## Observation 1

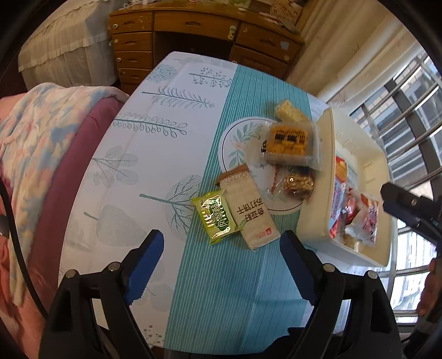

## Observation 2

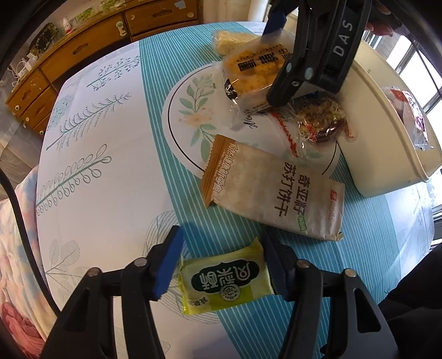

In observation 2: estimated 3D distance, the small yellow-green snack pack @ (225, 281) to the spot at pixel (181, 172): 9.5 cm
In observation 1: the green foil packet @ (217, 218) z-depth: 23.4 cm
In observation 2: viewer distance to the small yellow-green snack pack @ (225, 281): 10.0 cm
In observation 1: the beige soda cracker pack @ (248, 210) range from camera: 25.3 cm
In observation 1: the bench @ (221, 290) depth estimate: 21.8 cm
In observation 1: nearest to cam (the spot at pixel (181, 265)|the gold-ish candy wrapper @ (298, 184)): the spot at pixel (181, 265)
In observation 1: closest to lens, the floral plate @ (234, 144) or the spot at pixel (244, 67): the floral plate @ (234, 144)
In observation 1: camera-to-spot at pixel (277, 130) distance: 29.0 cm
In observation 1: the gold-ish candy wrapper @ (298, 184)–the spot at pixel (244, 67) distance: 38.3 cm
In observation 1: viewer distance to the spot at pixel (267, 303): 22.2 cm
